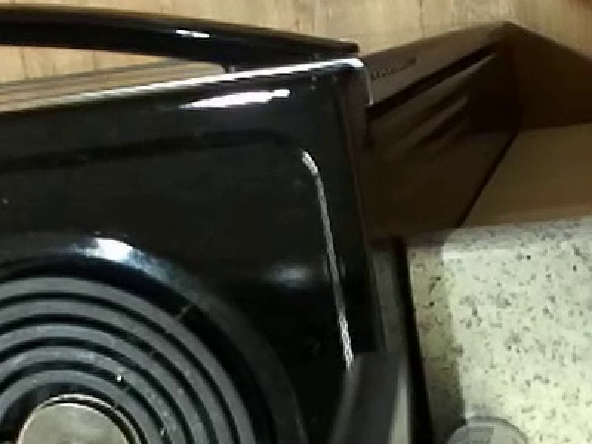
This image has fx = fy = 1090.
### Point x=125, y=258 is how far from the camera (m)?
0.519

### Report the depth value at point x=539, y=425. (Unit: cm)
57.1

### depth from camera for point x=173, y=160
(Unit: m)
0.509

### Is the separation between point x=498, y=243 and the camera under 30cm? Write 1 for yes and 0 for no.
0

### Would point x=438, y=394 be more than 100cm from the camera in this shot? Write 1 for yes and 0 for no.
0

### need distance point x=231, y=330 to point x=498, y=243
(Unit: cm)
14.9

